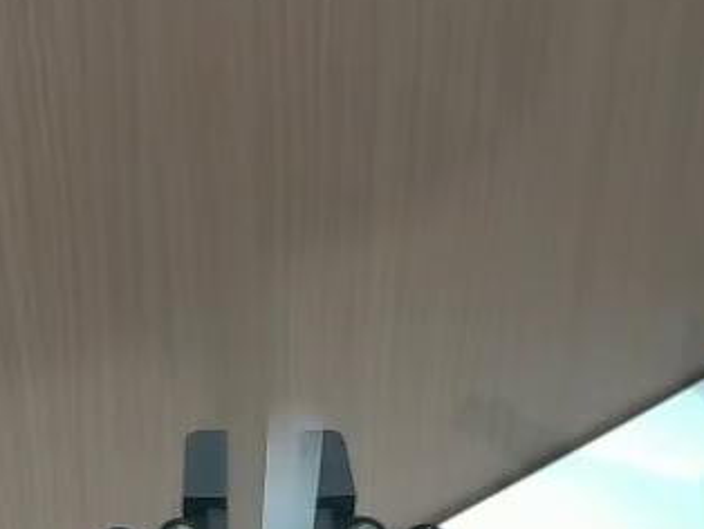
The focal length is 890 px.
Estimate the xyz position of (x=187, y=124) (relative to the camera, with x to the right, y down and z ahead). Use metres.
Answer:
(-0.061, -0.051, 0.320)

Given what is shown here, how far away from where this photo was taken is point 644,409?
652 mm

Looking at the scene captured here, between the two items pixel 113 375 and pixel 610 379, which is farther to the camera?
pixel 610 379

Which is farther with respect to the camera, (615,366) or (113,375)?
(615,366)

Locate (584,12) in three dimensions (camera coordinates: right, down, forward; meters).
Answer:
(0.113, -0.125, 0.457)

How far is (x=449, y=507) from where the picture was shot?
0.52m

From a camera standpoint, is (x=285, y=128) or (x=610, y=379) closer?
(x=285, y=128)

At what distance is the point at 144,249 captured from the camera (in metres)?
0.32

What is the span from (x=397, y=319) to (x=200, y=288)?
4.81 inches

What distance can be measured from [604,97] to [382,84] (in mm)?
165

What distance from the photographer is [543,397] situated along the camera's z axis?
55.4 cm

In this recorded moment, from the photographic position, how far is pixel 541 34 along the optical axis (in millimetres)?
441

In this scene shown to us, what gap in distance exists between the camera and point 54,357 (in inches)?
12.28

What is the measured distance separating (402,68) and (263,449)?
0.591 ft

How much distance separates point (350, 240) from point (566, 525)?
236 mm

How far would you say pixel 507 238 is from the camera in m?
0.48

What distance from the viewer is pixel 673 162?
565 mm

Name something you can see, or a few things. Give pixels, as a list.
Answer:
- straw (290, 518)
